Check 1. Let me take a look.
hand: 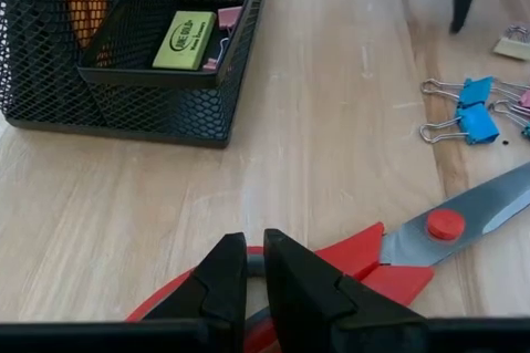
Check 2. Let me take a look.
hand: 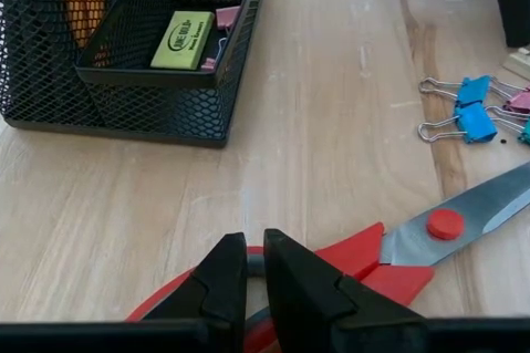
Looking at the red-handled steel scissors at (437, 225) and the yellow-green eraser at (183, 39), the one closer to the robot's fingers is the red-handled steel scissors.
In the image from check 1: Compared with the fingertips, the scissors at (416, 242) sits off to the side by five centimetres right.
